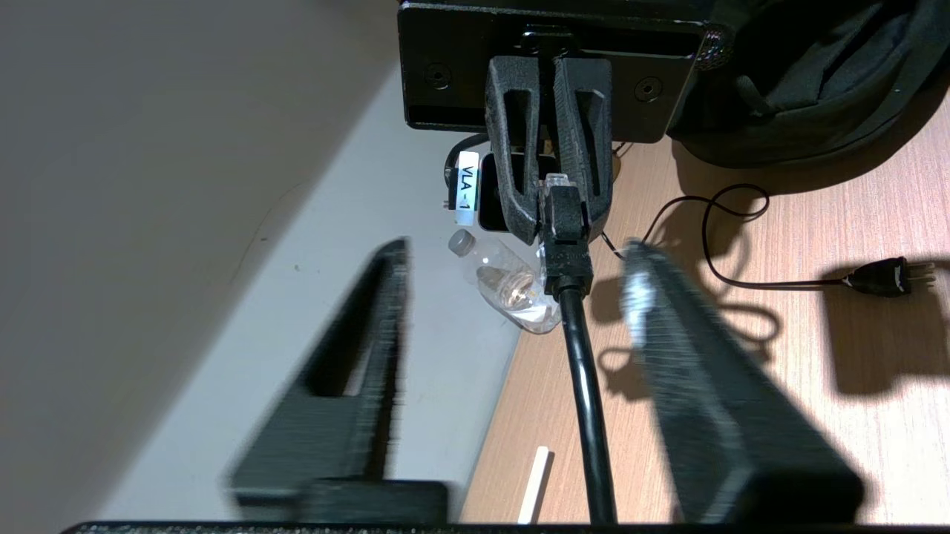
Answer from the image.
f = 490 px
breadth of the plastic bottle near (509, 284) (centimeters): 7.3
the plastic bottle near (509, 284) camera distance (centimeters): 63.1
the plastic bottle near (509, 284) span (centimeters): 18.8
